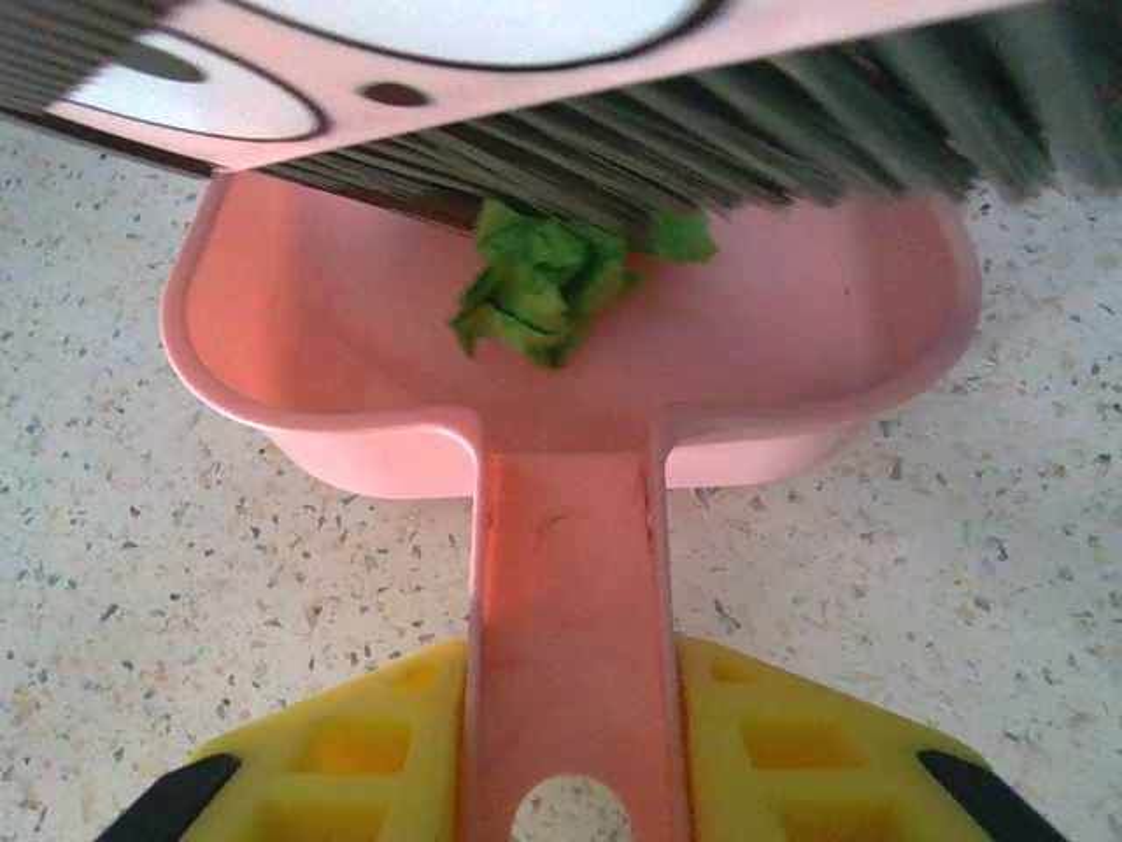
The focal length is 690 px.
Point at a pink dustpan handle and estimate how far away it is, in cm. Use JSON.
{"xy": [570, 674], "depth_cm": 8.2}
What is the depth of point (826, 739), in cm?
7.1
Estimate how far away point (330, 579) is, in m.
0.14
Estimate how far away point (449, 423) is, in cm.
9.7
